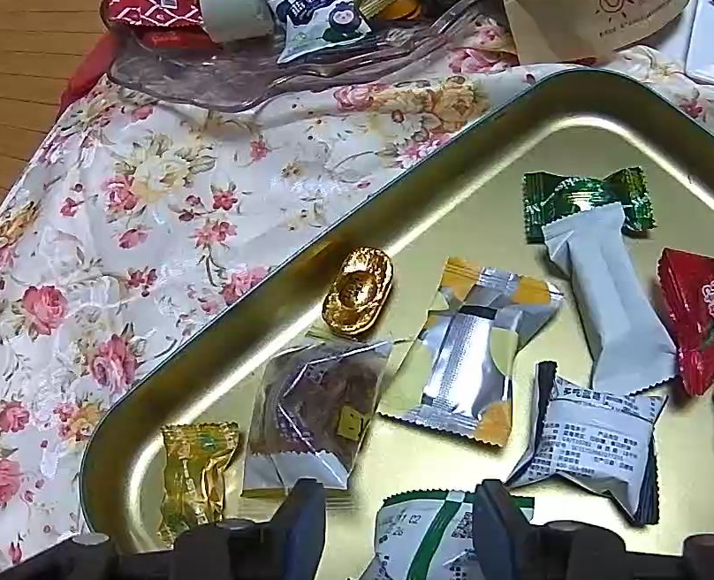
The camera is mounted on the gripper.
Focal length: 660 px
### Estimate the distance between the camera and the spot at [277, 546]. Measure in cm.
9.9 cm

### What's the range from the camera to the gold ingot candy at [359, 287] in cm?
27.0 cm

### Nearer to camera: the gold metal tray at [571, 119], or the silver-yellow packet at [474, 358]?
the silver-yellow packet

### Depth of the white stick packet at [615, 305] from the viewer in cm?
24.0 cm

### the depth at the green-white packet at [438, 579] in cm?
18.8 cm

